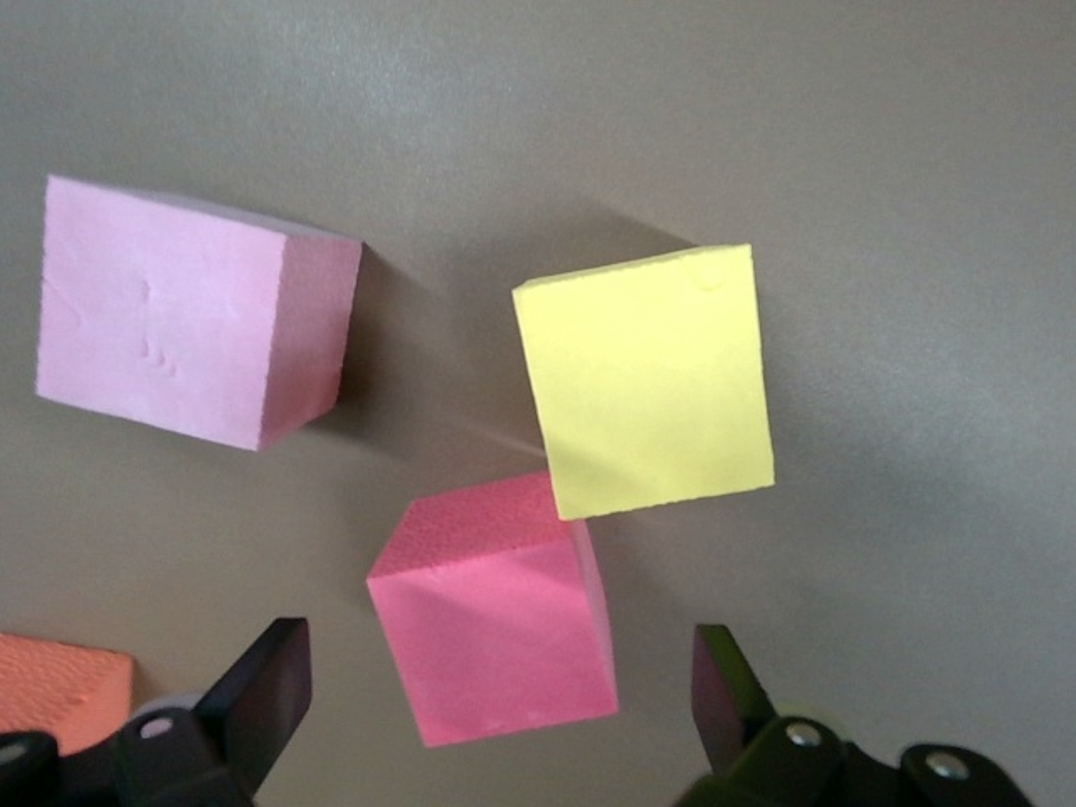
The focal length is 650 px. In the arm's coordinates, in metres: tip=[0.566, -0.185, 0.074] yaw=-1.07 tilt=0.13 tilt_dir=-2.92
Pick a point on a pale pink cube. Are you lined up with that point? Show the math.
Pale pink cube: pixel (194, 315)
Going straight down, the gripper lands at: (509, 611)
Error right in the picture ≈ -0.080 m
Error up in the picture ≈ 0.086 m
Picture right, in the arm's axes = (cos(yaw), sin(yaw)) = (cos(-1.07), sin(-1.07)) = (0.480, -0.877)
Picture up, in the arm's axes = (-sin(yaw), cos(yaw)) = (0.877, 0.480)
Move = error right × picture right + error up × picture up = -0.080 × (0.480, -0.877) + 0.086 × (0.877, 0.480) = (0.037, 0.111) m
New position = tip + move = (0.566, -0.185) + (0.037, 0.111) = (0.603, -0.074) m
Length of the move = √(0.037² + 0.111²) = 0.117 m
Lined up (within 0.02 m)? 0.117 ≥ 0.02, so no
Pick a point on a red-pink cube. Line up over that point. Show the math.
Red-pink cube: pixel (496, 631)
Going straight down, the gripper lands at: (509, 611)
Error right in the picture ≈ -0.005 m
Error up in the picture ≈ -0.007 m
Picture right, in the arm's axes = (cos(yaw), sin(yaw)) = (cos(-1.07), sin(-1.07)) = (0.480, -0.877)
Picture up, in the arm's axes = (-sin(yaw), cos(yaw)) = (0.877, 0.480)
Move = error right × picture right + error up × picture up = -0.005 × (0.480, -0.877) + (-0.007) × (0.877, 0.480) = (-0.009, 0.001) m
New position = tip + move = (0.566, -0.185) + (-0.009, 0.001) = (0.557, -0.184) m
Length of the move = √((-0.009)² + 0.001²) = 0.009 m
Lined up to begin with (within 0.02 m)? 0.009 < 0.02, so yes
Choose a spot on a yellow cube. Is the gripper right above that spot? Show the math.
Yellow cube: pixel (648, 380)
Going straight down, the gripper lands at: (509, 611)
Error right in the picture ≈ 0.038 m
Error up in the picture ≈ 0.067 m
Picture right, in the arm's axes = (cos(yaw), sin(yaw)) = (cos(-1.07), sin(-1.07)) = (0.480, -0.877)
Picture up, in the arm's axes = (-sin(yaw), cos(yaw)) = (0.877, 0.480)
Move = error right × picture right + error up × picture up = 0.038 × (0.480, -0.877) + 0.067 × (0.877, 0.480) = (0.077, -0.001) m
New position = tip + move = (0.566, -0.185) + (0.077, -0.001) = (0.643, -0.186) m
Length of the move = √(0.077² + (-0.001)²) = 0.077 m
Lined up (within 0.02 m)? 0.077 ≥ 0.02, so no
